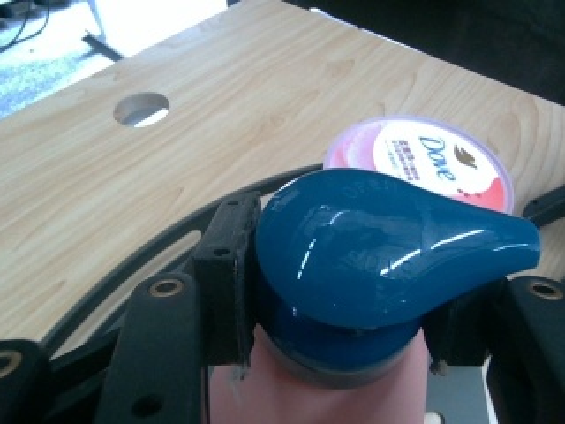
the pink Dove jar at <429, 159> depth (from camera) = 20 cm
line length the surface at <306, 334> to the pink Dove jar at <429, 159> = 15 cm
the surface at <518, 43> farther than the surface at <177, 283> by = 94 cm
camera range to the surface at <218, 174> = 30 cm
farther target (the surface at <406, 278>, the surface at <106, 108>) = the surface at <106, 108>
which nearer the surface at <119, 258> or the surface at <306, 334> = the surface at <306, 334>
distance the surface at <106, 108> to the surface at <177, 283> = 33 cm
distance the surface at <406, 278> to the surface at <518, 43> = 122 cm
